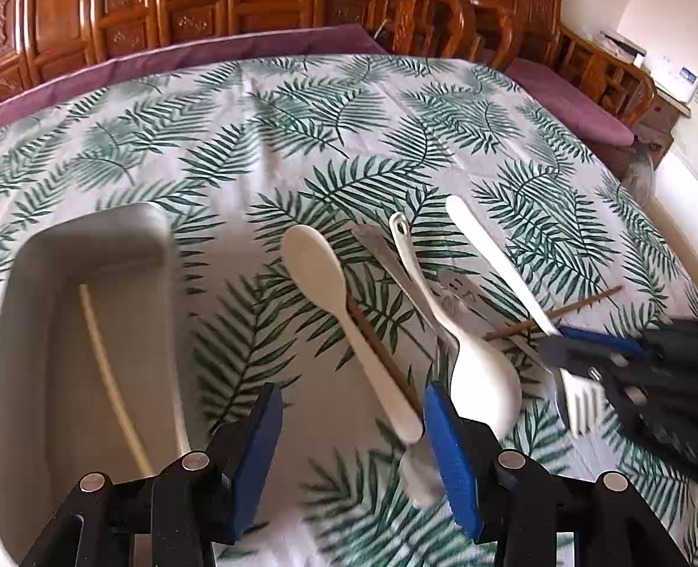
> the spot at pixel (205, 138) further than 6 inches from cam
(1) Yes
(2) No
1
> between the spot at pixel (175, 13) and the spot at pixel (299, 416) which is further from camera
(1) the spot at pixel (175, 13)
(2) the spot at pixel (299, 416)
1
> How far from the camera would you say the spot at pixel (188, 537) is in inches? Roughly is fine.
2 inches
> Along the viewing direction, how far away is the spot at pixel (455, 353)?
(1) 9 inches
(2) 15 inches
1
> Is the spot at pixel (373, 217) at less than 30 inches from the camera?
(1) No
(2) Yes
2
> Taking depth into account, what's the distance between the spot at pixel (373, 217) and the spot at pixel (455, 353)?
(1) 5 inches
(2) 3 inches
1
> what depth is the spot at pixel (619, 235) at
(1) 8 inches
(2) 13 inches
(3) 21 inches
2
